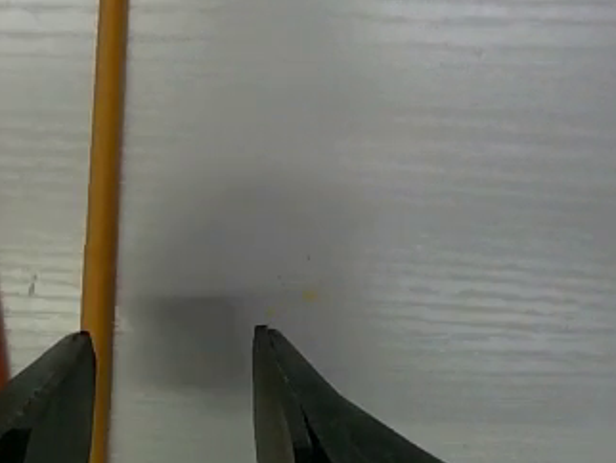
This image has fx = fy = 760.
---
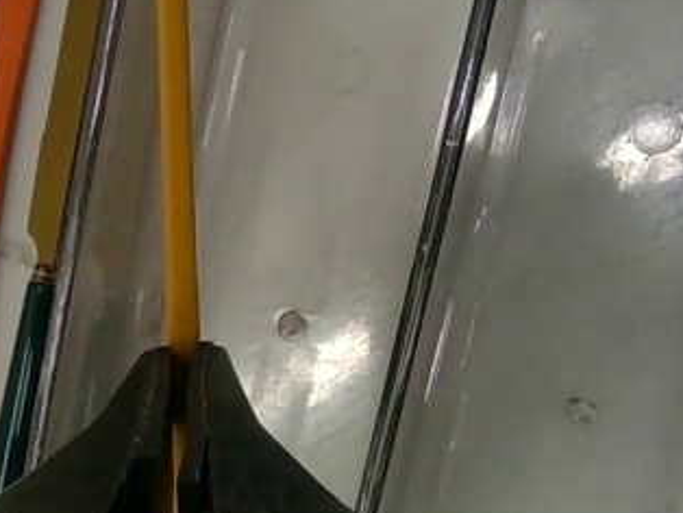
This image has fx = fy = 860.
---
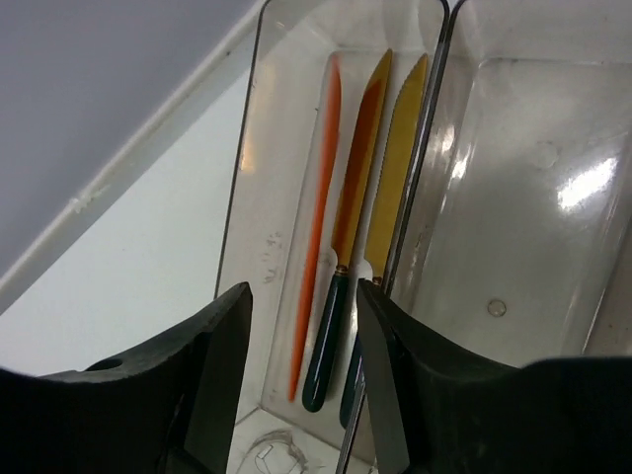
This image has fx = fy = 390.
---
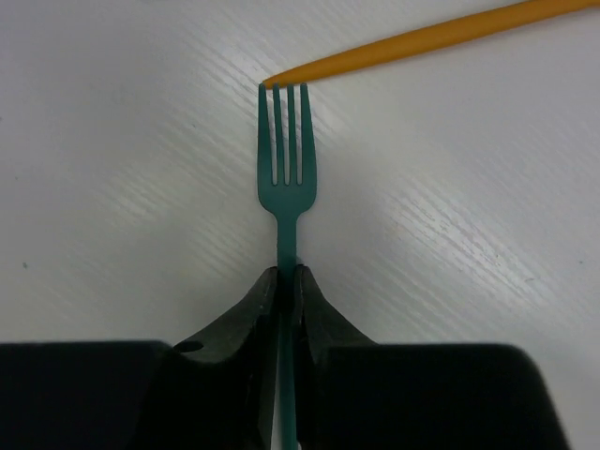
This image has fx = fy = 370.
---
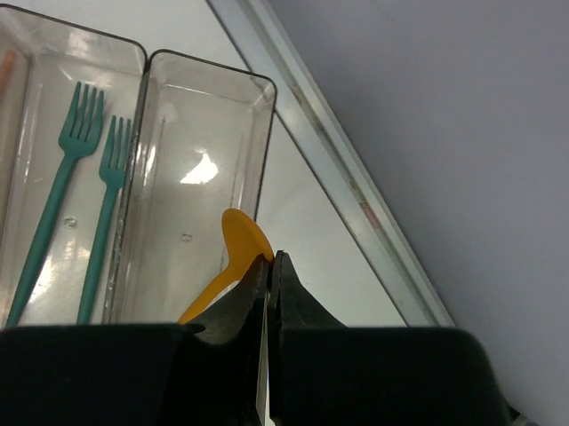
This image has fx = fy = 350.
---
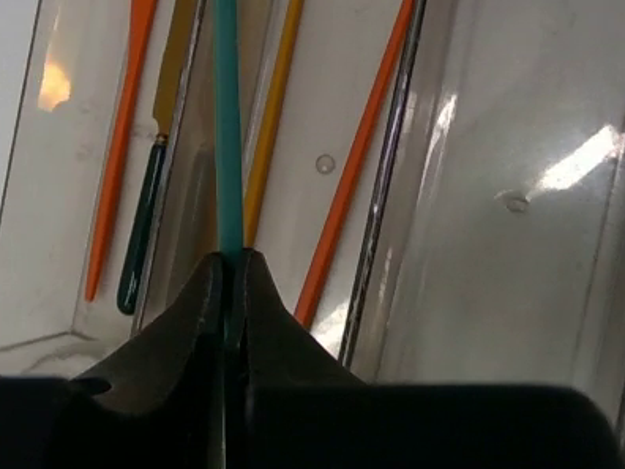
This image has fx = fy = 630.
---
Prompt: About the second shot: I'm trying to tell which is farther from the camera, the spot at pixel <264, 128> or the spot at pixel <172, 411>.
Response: The spot at pixel <264, 128>.

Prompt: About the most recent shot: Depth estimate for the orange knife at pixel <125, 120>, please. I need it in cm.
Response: 29.7 centimeters.

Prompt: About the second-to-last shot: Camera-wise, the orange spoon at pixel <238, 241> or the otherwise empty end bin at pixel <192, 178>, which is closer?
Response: The orange spoon.

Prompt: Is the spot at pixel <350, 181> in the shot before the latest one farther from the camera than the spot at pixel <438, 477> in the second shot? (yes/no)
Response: Yes.

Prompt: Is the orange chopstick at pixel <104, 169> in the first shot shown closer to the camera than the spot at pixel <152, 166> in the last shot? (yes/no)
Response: Yes.

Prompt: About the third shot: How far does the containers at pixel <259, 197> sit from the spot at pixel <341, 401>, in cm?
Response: 12.9 centimeters.

